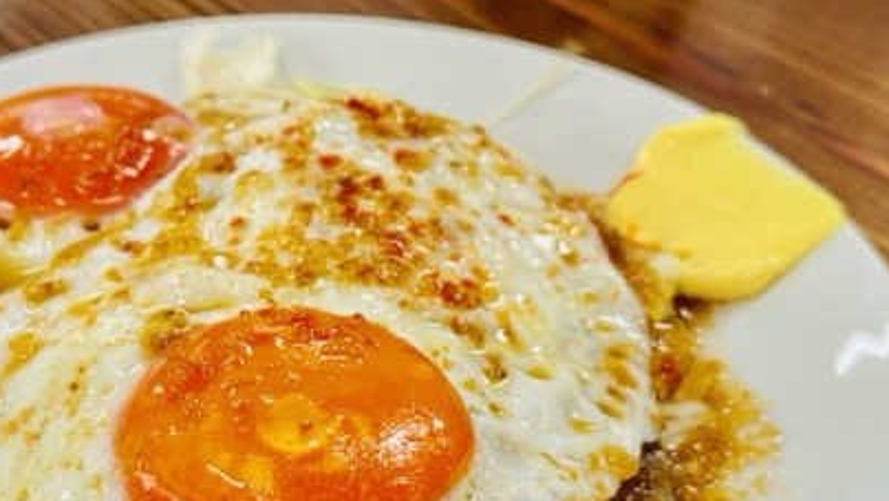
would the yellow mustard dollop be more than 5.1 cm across no
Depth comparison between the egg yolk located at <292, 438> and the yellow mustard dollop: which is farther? the yellow mustard dollop
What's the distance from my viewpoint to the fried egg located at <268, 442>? 24.1 cm
